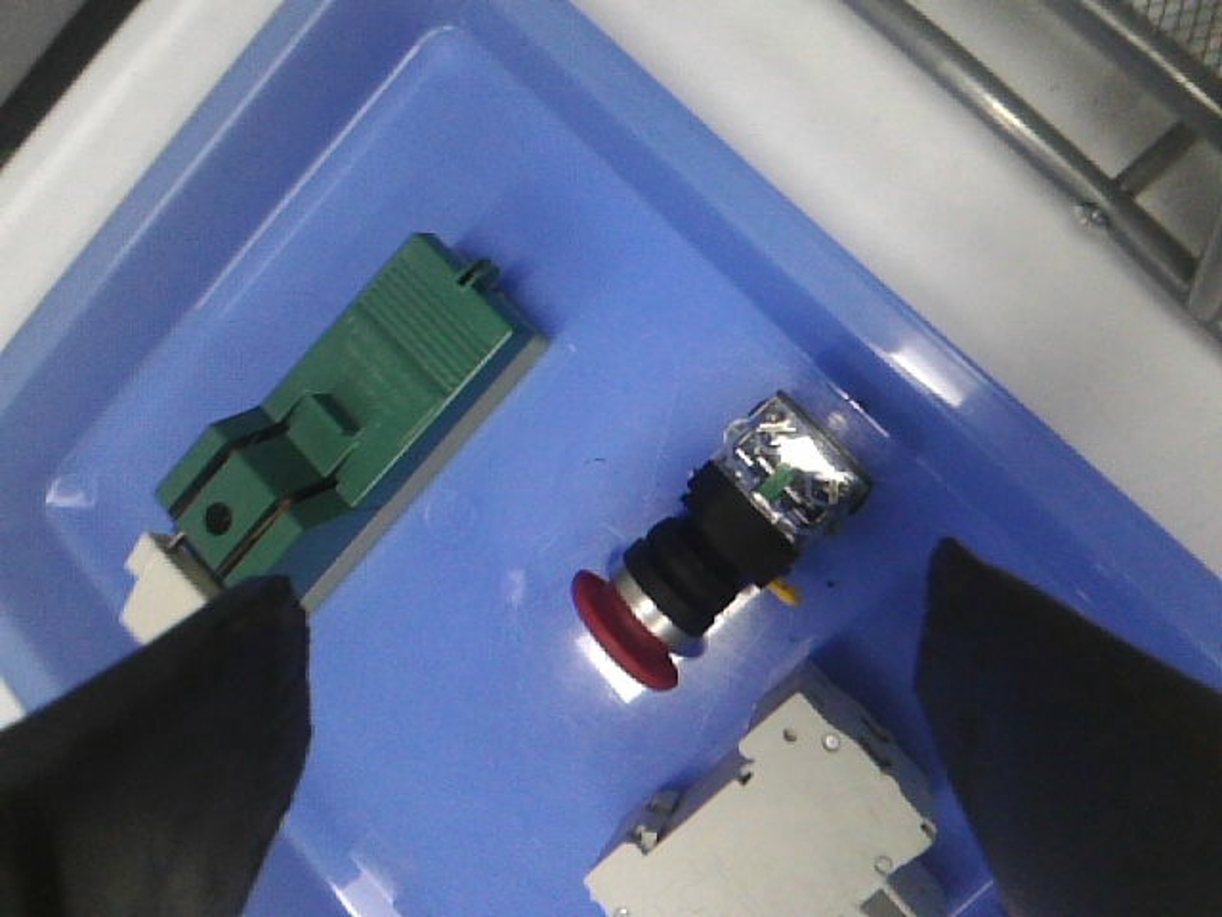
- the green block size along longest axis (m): 0.107
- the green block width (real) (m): 0.049
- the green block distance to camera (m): 0.254
